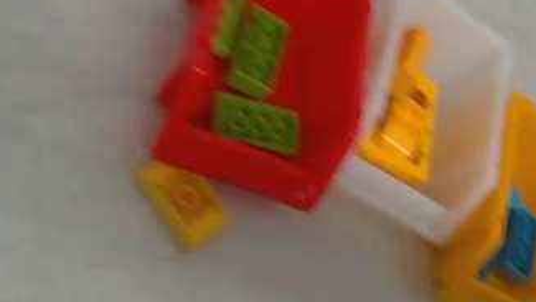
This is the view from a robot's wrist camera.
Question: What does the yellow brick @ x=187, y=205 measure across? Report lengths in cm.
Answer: Somewhere near 3.6 cm.

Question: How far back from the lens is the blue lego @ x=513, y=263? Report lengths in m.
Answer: Around 0.554 m.

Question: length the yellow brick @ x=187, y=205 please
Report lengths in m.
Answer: It measures roughly 0.060 m.

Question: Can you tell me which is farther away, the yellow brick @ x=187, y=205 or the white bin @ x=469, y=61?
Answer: That's the white bin.

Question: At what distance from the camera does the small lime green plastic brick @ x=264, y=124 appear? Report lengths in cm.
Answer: Roughly 45.7 cm.

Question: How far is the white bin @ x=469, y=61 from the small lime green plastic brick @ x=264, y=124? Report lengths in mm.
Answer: Around 210 mm, point to point.

